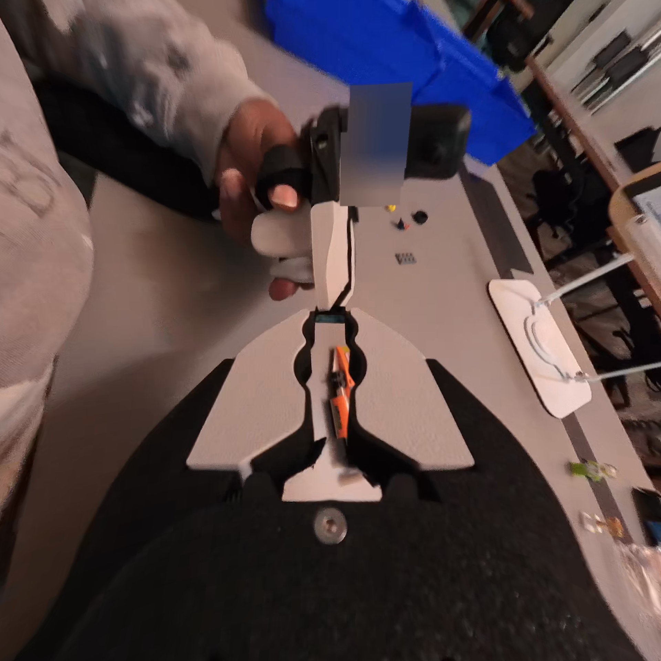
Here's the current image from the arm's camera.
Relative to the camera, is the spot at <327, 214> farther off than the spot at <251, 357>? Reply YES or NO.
YES
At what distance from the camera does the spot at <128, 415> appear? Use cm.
17.8 cm
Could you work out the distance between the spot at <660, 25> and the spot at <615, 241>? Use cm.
419.2 cm
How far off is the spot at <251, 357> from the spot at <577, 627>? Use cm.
9.0 cm
